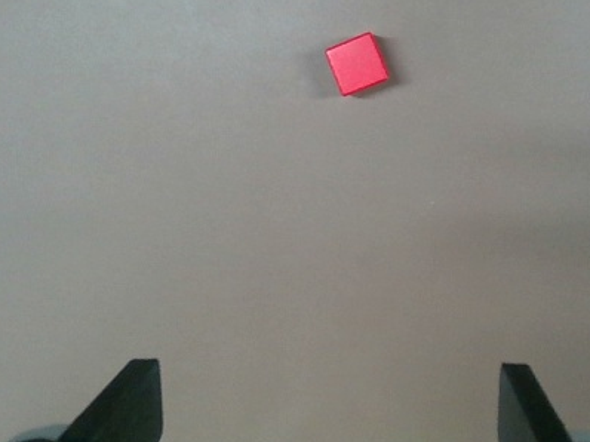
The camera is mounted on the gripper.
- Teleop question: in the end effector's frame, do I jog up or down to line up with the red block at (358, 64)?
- up
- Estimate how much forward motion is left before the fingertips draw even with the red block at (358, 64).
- 409 mm
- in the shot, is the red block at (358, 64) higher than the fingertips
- yes
